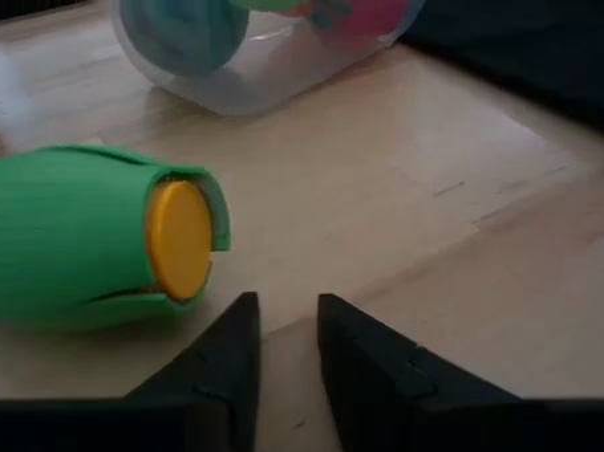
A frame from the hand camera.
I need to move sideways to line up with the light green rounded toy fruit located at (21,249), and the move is 6.1 centimeters to the left.
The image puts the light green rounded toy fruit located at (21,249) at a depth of 9.5 centimeters.
